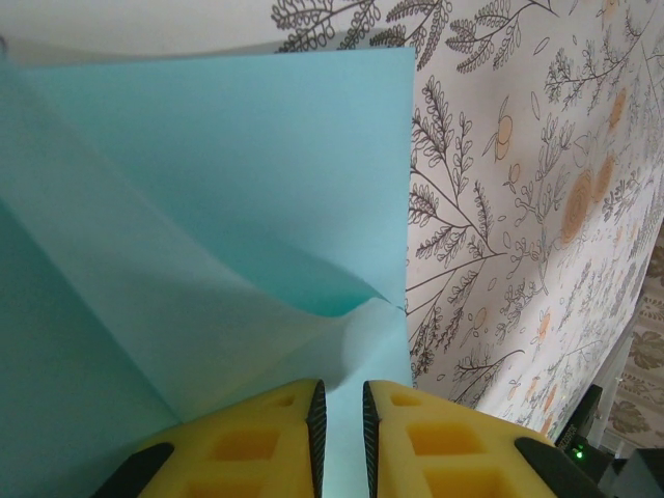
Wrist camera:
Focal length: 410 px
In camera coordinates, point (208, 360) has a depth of 7 centimetres.
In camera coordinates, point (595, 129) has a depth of 19 centimetres.
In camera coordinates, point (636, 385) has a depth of 62 centimetres.
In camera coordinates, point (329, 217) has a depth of 8 centimetres.
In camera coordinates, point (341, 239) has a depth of 9 centimetres.
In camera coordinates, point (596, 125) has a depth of 19 centimetres.
